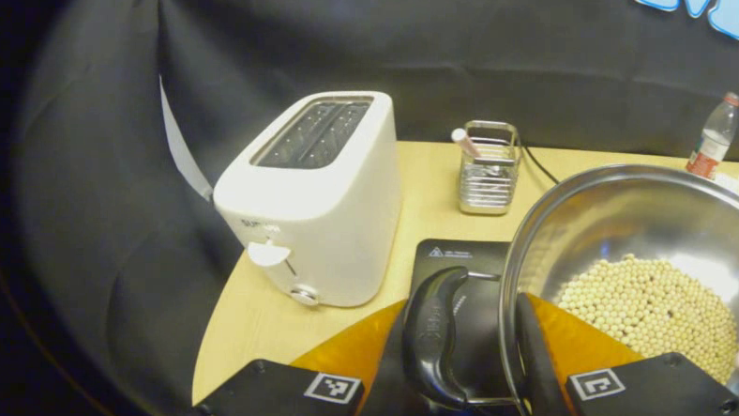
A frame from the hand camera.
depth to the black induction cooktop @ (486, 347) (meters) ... 0.20
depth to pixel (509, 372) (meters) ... 0.10
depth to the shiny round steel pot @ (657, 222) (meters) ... 0.17
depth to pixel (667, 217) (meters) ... 0.16
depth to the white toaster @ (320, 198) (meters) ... 0.22
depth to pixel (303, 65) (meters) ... 0.48
